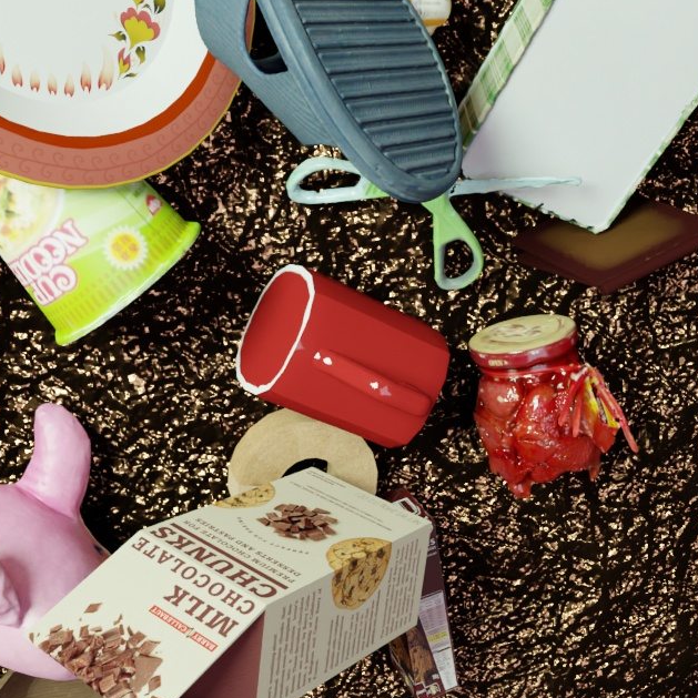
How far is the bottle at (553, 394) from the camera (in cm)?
66.5
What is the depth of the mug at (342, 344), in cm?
59.5
